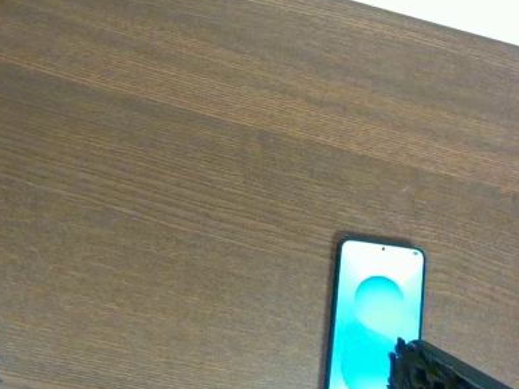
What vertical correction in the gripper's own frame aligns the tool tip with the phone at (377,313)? 169 mm down.
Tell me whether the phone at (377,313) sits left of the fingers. No.
